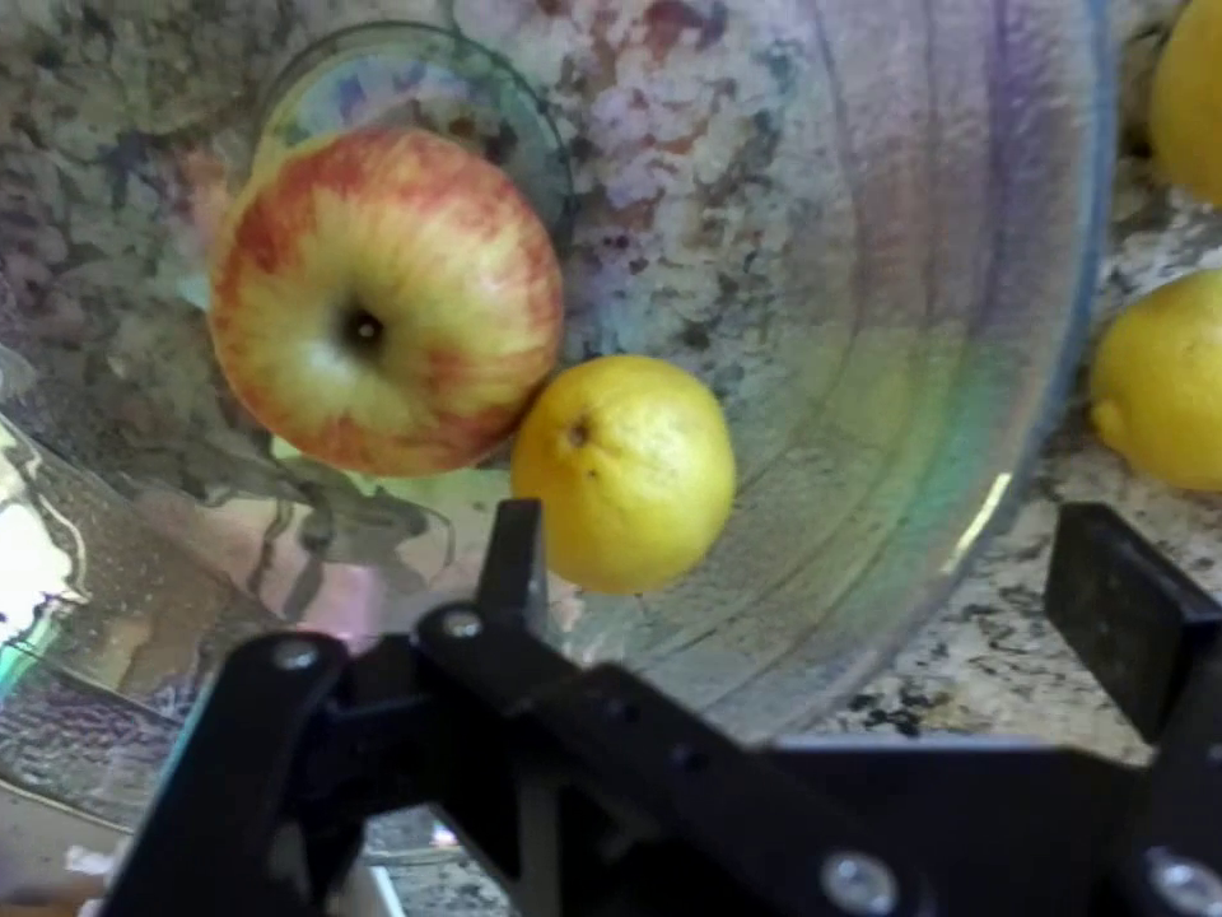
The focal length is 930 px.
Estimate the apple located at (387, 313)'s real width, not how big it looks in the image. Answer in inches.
3.0 in
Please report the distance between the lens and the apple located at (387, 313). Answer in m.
0.201 m.
